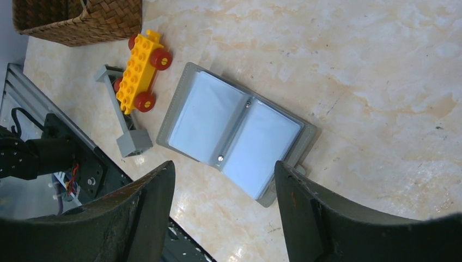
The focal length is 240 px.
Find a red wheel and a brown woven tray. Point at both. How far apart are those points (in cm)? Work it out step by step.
Red wheel: pixel (160, 57), depth ≈ 30.0 cm
Brown woven tray: pixel (68, 24), depth ≈ 30.0 cm
Gap across the image ≈ 12.7 cm
Depth gap = 30.0 - 30.0 = 0.0 cm
Total distance = √(gap across the image² + depth gap²) = √(12.7² + 0.0²) = 12.7 cm
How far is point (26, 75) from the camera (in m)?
0.515
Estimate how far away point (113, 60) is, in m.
0.376
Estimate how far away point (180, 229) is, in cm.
33.5
